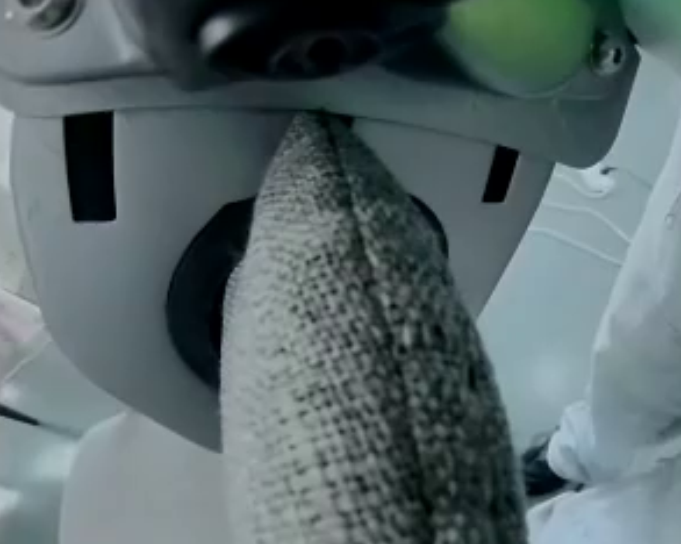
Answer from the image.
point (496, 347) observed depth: 97.5 centimetres
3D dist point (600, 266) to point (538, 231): 24.0 centimetres
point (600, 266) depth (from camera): 101.8 centimetres
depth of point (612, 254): 102.6 centimetres
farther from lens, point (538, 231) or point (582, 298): point (538, 231)
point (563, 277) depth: 103.6 centimetres
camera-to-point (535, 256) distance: 110.2 centimetres
